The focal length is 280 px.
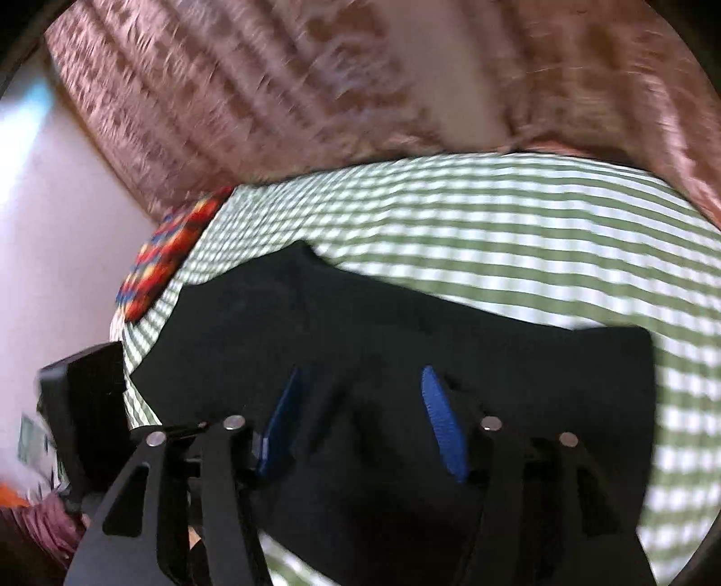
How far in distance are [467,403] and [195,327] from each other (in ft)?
1.180

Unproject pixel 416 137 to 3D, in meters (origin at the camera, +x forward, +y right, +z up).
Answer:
(0.370, 0.088, 0.257)

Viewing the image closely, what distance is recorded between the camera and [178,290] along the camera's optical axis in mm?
496

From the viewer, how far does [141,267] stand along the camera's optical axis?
606 mm

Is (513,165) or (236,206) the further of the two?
(236,206)

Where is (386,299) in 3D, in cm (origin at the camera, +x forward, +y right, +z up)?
(20.8, 2.0, 0.2)

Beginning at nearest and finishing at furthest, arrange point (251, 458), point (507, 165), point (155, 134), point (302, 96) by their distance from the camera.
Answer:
point (251, 458)
point (507, 165)
point (302, 96)
point (155, 134)

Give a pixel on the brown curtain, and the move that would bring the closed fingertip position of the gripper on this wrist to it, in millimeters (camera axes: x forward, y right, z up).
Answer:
(253, 90), offset (209, -181, 391)

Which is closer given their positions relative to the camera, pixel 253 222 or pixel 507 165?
pixel 507 165

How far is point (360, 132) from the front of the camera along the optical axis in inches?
14.89

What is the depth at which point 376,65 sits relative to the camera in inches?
10.30

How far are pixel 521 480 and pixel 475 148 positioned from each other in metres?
0.412

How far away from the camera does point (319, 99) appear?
326 mm

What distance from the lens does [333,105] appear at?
0.333m

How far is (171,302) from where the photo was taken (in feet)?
1.559

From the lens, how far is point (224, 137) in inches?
18.01

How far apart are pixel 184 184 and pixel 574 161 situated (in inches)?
38.18

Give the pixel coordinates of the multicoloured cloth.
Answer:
(171,257)

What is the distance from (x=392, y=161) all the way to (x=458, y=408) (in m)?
0.436
